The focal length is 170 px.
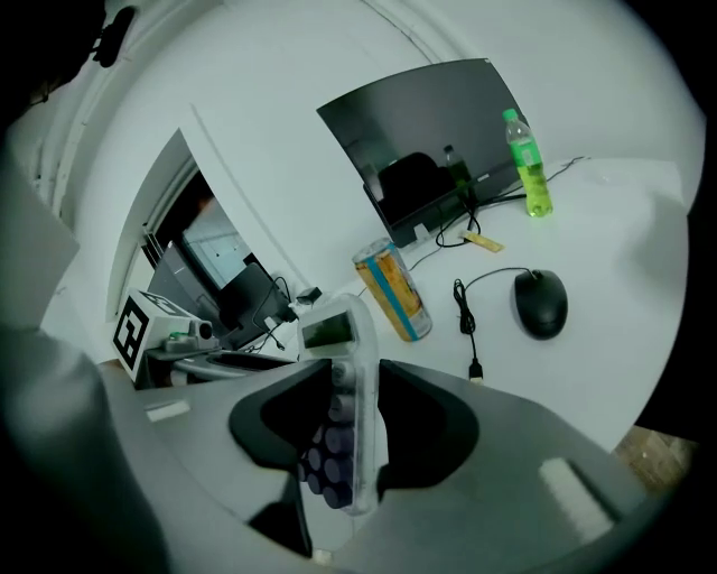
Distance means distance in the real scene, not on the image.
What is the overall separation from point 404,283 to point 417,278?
0.641 ft

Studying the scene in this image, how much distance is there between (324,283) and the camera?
2.218 feet

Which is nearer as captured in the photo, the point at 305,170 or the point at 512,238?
the point at 512,238

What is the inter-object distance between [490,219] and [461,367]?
43.6cm

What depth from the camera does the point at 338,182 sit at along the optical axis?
0.558 m

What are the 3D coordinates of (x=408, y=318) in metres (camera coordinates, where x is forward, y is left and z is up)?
(0.212, -0.064, -0.047)

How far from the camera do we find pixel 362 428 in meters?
0.085

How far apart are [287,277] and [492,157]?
2.652ft

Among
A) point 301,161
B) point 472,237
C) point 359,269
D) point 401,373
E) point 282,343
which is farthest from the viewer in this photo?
point 301,161

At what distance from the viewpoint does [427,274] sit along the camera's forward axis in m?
0.367

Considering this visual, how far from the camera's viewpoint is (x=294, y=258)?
2.091 feet

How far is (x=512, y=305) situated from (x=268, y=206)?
2.432 ft

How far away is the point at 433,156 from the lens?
0.350 m

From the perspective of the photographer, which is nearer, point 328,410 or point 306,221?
point 328,410

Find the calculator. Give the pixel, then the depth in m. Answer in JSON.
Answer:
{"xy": [344, 388], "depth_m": 0.096}

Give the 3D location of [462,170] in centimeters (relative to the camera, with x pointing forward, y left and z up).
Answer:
(36.3, -27.5, 29.9)

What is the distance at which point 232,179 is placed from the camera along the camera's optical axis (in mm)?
505

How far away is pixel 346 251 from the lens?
25.35 inches
